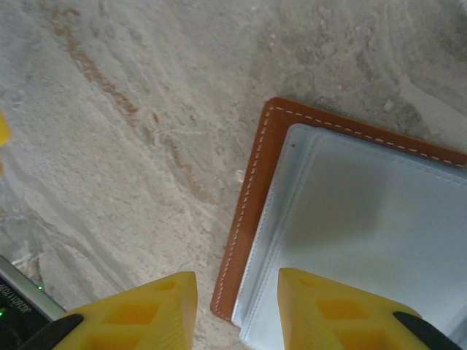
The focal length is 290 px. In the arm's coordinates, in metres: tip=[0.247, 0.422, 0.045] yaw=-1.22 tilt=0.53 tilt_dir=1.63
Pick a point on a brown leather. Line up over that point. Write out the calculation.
Brown leather: pixel (281, 112)
Spot straight below the gripper: (259, 256)
Offset right in the image ≈ 0.006 m
Offset up in the image ≈ 0.053 m
Image right, in the arm's axes = (cos(yaw), sin(yaw)) = (cos(-1.22), sin(-1.22)) = (0.344, -0.939)
Image up, in the arm's axes = (-sin(yaw), cos(yaw)) = (0.939, 0.344)
Move = offset right × image right + offset up × image up = 0.006 × (0.344, -0.939) + 0.053 × (0.939, 0.344) = (0.052, 0.013) m
Target = tip + move = (0.247, 0.422) + (0.052, 0.013) = (0.299, 0.435) m
Length of the move = √(0.052² + 0.013²) = 0.054 m
Already lined up (within 0.02 m)? 0.054 ≥ 0.02, so no
